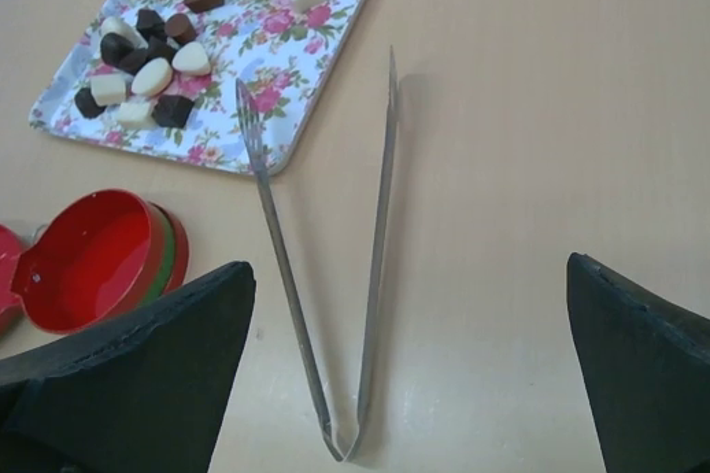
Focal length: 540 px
Is 16 centimeters of forward travel enough to carry the fingertips beyond the point where they line up with the pink-flowered tray near 255,39? Write 1 for yes and 0 for no.
Answer:
0
Is the red lid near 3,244 within a 20 centimeters straight-line reach from the fingertips of the gripper? Write 1 for yes and 0 for no.
Answer:
0
To keep away from the pink-flowered tray near 255,39, should the gripper head left or head right?
Answer:
right
